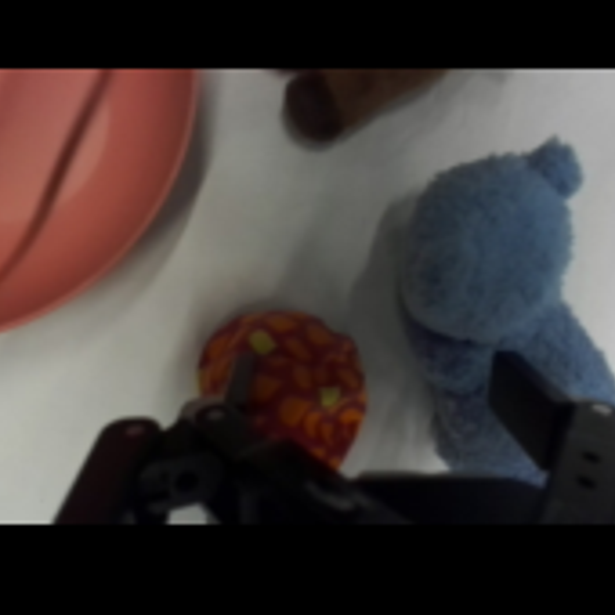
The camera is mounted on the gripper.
light blue soft toy pixel = (x=497, y=280)
red ball (x, y) = (x=283, y=385)
sensor-to-pink bowl at (x=19, y=200) distance (meters) = 0.181
the point at (x=34, y=117) camera range (meters) = 0.179
